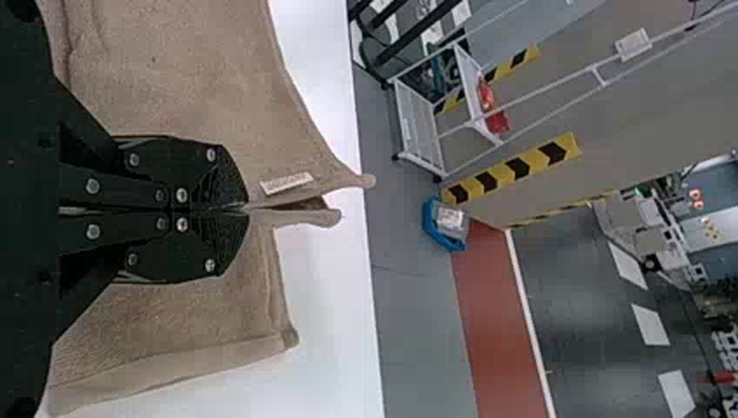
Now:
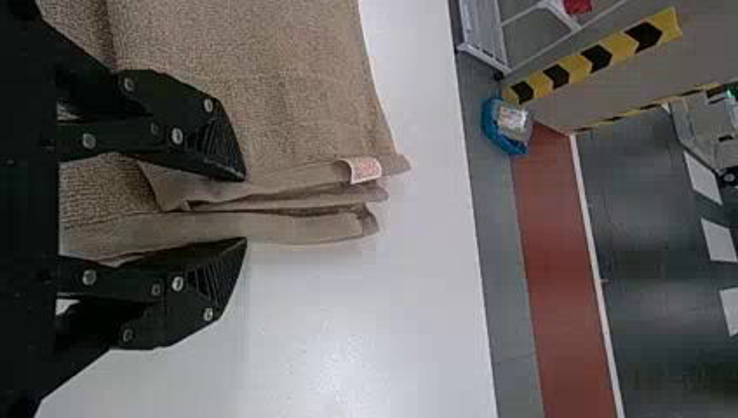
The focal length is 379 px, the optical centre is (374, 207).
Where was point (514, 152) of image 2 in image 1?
[453, 248]
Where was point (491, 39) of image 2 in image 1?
[429, 148]
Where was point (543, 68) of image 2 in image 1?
[475, 174]
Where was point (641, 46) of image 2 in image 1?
[552, 160]
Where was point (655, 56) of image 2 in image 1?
[564, 168]
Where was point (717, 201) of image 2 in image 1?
[643, 286]
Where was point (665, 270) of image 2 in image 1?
[605, 357]
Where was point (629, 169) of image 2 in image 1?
[561, 260]
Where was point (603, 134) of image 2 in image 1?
[534, 229]
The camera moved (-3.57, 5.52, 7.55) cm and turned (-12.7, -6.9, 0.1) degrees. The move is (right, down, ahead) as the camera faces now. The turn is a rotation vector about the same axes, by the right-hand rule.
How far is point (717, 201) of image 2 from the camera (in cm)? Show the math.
Same point in image 1: (643, 286)
Lens distortion: small
Without the rotation = (643, 286) rotated by (12.7, 6.9, -0.1) degrees = (711, 204)
Disparity in x = 711 - 717 = -6 px, too small to triangulate
Estimated depth ~ 602.6 cm
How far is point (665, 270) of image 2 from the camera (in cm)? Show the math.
Same point in image 1: (605, 357)
Lens distortion: small
Without the rotation = (605, 357) rotated by (12.7, 6.9, -0.1) degrees = (656, 274)
Disparity in x = 656 - 665 = -9 px, too small to triangulate
Estimated depth ~ 350.8 cm
